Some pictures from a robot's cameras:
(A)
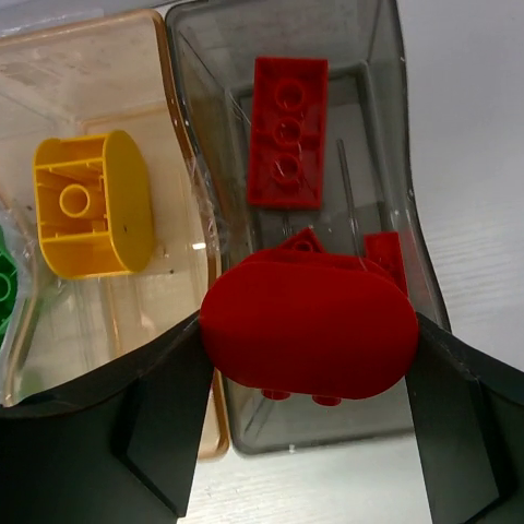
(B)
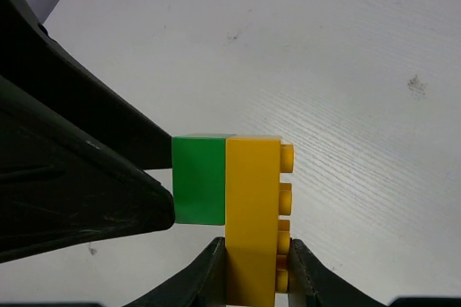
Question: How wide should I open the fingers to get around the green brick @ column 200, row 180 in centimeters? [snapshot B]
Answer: 1.9 cm

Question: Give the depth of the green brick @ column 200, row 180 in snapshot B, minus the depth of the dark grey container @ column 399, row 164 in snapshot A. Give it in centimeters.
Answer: -8.1 cm

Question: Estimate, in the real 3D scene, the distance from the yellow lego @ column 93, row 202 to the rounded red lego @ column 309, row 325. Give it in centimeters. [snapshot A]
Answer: 11.0 cm

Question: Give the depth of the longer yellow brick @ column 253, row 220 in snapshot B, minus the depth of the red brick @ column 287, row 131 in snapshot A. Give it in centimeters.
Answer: -5.7 cm

